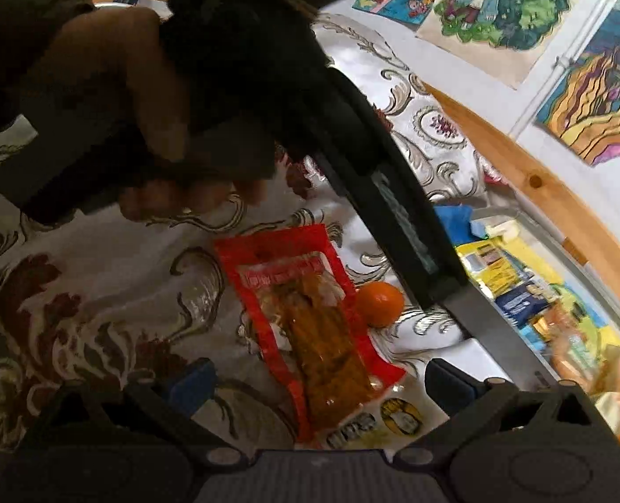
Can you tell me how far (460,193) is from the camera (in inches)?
13.09

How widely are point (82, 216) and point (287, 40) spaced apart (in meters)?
0.184

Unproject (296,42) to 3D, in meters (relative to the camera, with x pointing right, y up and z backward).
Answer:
(-0.004, 0.059, -0.078)

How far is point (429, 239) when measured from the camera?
0.318 ft

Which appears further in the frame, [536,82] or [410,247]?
[536,82]

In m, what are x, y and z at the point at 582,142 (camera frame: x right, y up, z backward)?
(0.424, 0.186, -0.362)

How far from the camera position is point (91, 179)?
106mm

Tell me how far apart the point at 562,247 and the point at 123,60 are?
48.7cm

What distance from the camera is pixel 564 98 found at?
372 mm

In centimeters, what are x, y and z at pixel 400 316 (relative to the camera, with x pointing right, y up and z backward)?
(6.7, -4.8, -23.4)

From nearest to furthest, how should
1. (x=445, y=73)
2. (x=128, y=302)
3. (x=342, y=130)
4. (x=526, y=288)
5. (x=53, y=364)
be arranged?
(x=342, y=130)
(x=53, y=364)
(x=128, y=302)
(x=526, y=288)
(x=445, y=73)

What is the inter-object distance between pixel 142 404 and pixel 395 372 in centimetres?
13.8

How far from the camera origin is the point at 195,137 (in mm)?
111

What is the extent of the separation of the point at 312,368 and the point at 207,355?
59mm

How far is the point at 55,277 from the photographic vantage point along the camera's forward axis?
0.134 meters

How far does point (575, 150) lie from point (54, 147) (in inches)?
23.53

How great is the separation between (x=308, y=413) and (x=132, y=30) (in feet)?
0.592

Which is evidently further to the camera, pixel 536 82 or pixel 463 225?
pixel 536 82

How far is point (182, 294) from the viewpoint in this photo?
0.191 metres

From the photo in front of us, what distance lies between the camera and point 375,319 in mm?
226

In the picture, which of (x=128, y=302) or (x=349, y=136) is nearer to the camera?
(x=349, y=136)

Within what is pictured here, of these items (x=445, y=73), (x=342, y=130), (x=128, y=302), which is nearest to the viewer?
(x=342, y=130)

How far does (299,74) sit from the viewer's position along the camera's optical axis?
0.083m
